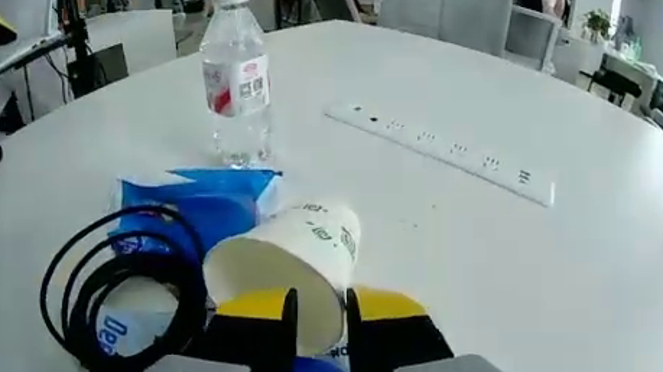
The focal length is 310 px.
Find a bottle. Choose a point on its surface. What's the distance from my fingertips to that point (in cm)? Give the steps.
Where the fingertips would meet: pixel (339, 277), depth: about 12.8 cm
Bottle: pixel (236, 67), depth: about 24.6 cm
Ahead = object depth - fingertip depth = 24.6 - 12.8 = 11.8 cm
Right of the fingertips: about -7.7 cm
Down from the fingertips: about -12.9 cm
Distance = sqrt(ahead^2 + right^2 + down^2) = sqrt(11.8^2 + (-7.7)^2 + (-12.9)^2) = 19.1 cm
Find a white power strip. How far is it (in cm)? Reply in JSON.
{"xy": [501, 172], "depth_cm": 30.8}
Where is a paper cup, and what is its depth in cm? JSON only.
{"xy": [304, 251], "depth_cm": 12.3}
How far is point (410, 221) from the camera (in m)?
0.25
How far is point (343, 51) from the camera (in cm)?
67.4
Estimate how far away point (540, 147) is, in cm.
35.4
